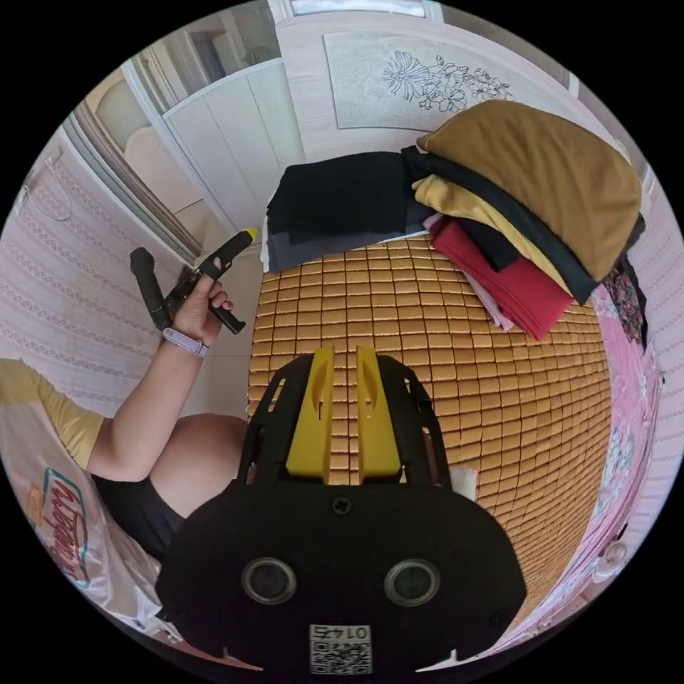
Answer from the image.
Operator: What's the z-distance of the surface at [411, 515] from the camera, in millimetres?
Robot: 40mm.
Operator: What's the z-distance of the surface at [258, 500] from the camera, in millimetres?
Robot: 44mm.
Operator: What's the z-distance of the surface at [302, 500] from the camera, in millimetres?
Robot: 45mm.
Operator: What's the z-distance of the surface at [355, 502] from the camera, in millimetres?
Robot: 44mm.
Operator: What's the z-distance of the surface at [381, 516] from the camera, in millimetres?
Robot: 41mm.
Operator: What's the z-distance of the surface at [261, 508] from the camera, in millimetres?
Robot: 42mm.
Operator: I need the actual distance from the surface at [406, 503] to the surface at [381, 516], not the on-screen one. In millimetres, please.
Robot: 8mm.
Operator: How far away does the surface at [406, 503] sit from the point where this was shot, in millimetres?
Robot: 43mm.
